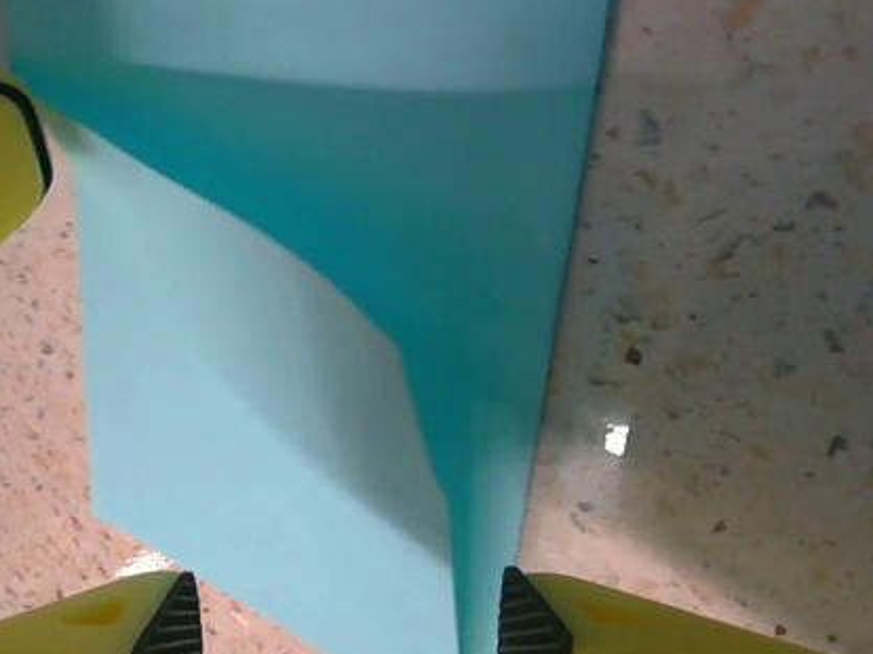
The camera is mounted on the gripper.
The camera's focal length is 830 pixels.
1. Gripper-to-blue paper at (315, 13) alignment offset, please. Measure in cm. Return JSON. Use signs: + is right and down.
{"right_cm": -0.5, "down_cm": -5.9}
2. What is the forward (approach-axis) distance from the jaw tips to the blue paper, in cm? Return JSON.
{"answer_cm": 4.6}
